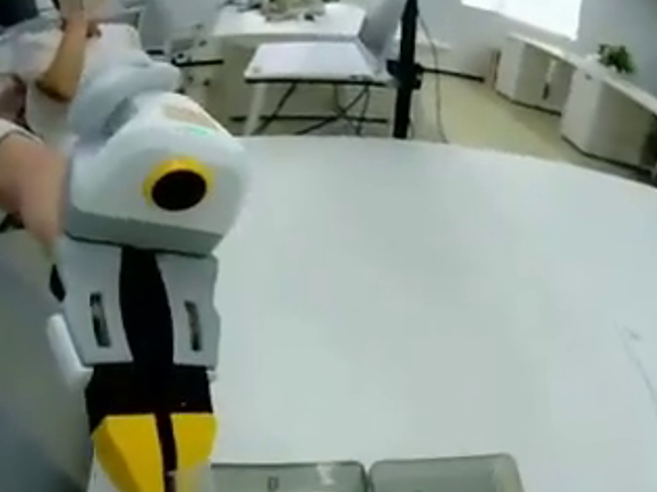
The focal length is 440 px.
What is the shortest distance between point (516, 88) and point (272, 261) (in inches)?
179.54

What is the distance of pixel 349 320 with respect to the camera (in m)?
0.420

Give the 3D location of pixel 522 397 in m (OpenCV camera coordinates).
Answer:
(0.185, 0.126, 0.365)

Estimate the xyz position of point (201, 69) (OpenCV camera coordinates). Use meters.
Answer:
(-1.121, -1.770, 3.959)

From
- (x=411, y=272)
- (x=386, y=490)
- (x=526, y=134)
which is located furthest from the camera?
(x=526, y=134)

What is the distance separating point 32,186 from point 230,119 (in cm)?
313.1

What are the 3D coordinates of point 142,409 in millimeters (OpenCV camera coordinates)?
(-70, 61, 148)

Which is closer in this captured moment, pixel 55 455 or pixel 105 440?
pixel 105 440

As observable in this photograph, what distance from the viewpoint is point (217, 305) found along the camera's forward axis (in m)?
0.418

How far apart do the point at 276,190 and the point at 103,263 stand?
1.460 feet

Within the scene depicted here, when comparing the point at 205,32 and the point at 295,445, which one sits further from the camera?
the point at 205,32

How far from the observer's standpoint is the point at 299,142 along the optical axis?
2.496ft

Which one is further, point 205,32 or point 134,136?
point 205,32

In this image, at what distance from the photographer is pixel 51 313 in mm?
302

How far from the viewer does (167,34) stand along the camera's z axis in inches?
139.79

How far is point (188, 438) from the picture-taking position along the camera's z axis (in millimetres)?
155

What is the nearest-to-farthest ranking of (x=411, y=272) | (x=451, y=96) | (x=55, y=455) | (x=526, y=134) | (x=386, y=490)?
(x=386, y=490) → (x=55, y=455) → (x=411, y=272) → (x=526, y=134) → (x=451, y=96)

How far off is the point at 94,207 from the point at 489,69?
5210 millimetres

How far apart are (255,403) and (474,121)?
3566 mm

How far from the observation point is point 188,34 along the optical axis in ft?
12.041

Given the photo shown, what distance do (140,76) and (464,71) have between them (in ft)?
16.704

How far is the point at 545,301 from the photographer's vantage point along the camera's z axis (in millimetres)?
482

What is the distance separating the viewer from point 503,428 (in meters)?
0.336
